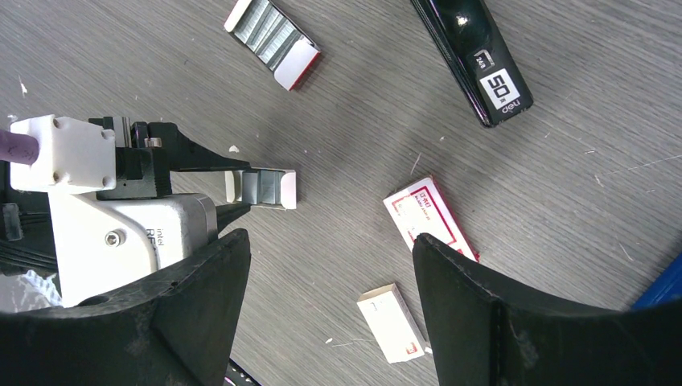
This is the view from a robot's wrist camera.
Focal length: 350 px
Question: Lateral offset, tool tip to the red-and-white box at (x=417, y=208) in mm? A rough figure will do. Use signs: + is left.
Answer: -58

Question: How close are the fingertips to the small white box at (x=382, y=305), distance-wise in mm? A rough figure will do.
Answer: 130

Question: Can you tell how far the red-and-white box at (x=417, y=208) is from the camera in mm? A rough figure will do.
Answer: 234

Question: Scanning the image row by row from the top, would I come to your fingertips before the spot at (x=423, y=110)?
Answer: no

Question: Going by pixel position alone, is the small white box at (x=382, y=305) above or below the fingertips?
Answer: below

